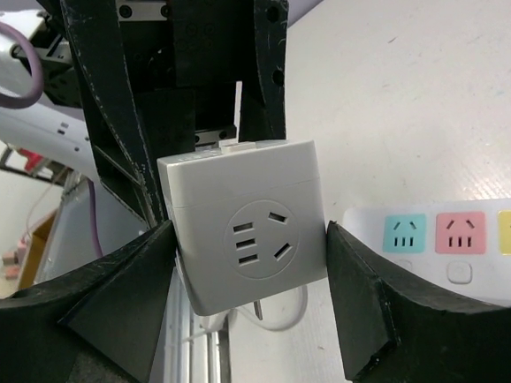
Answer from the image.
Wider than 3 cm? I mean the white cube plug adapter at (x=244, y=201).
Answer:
Yes
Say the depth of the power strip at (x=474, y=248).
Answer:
25.1 cm
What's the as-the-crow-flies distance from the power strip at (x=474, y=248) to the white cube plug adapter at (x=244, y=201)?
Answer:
20.5 cm
